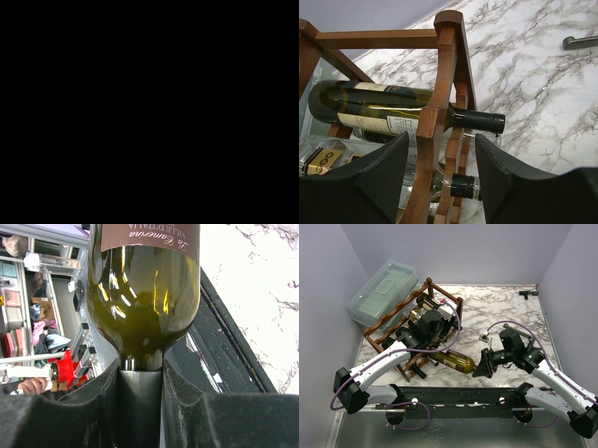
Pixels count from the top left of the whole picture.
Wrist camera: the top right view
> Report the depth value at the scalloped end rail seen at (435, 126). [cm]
15.2 cm
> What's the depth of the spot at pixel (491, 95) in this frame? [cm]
43.6 cm
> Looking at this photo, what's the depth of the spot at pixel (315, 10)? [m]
0.436 m
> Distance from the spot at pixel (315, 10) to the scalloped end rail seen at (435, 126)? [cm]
49.4 cm
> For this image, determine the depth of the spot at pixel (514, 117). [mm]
406 mm
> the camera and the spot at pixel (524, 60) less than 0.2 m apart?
no
